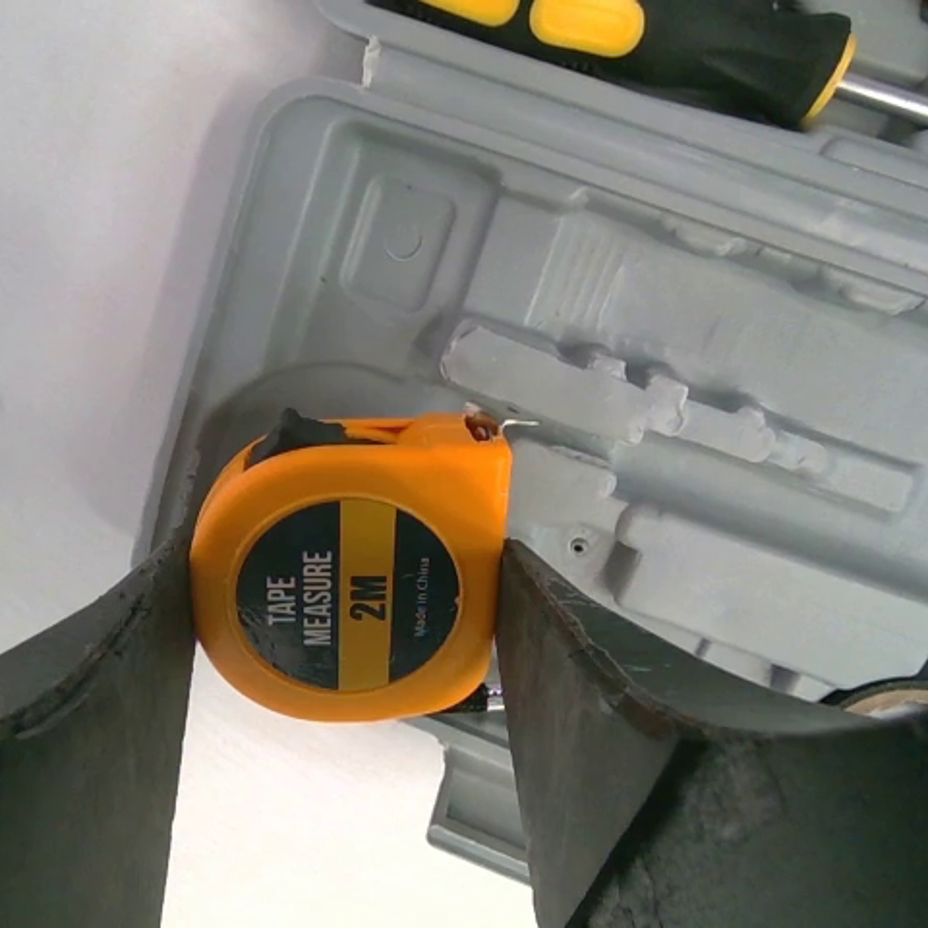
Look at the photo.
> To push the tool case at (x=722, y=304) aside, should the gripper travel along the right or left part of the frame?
Right
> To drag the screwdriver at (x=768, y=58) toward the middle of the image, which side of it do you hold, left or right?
Left
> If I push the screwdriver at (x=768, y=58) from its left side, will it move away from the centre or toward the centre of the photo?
Away from the centre
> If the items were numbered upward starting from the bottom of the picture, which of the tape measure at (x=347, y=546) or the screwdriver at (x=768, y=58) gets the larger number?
The screwdriver
